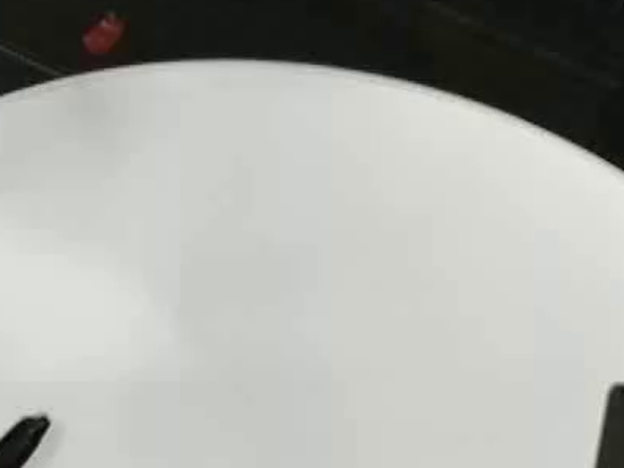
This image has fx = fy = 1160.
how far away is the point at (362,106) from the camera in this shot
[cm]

About 49.1 cm.

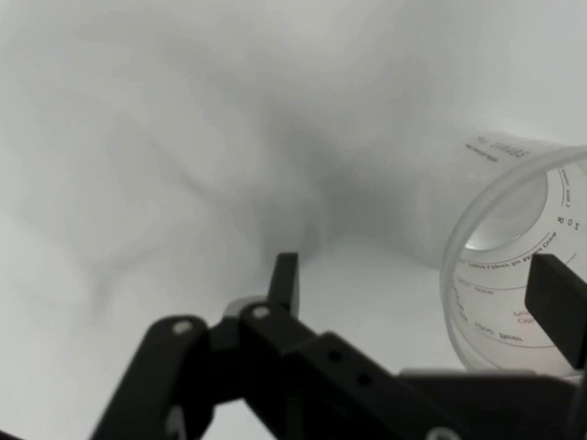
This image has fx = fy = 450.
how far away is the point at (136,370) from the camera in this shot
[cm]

About 9.7 cm.

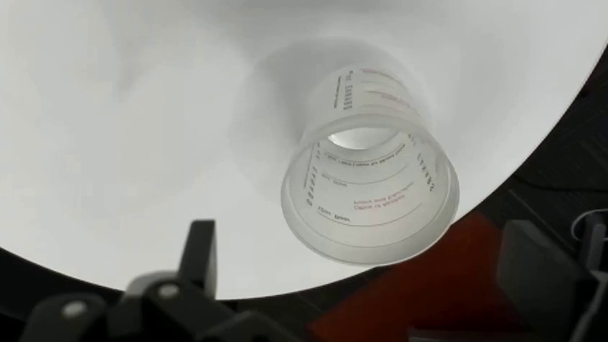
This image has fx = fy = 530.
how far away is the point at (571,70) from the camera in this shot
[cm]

About 36.1 cm.

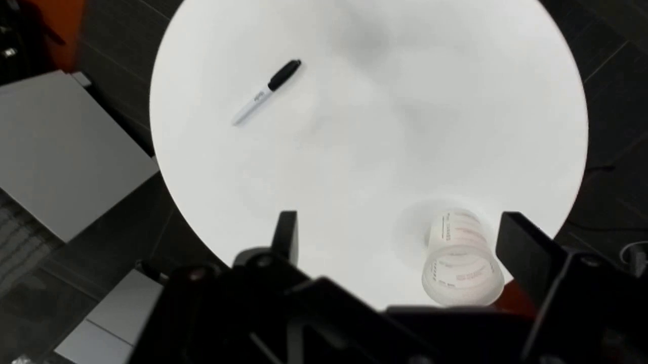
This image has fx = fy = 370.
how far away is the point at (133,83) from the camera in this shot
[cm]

About 142.4 cm.

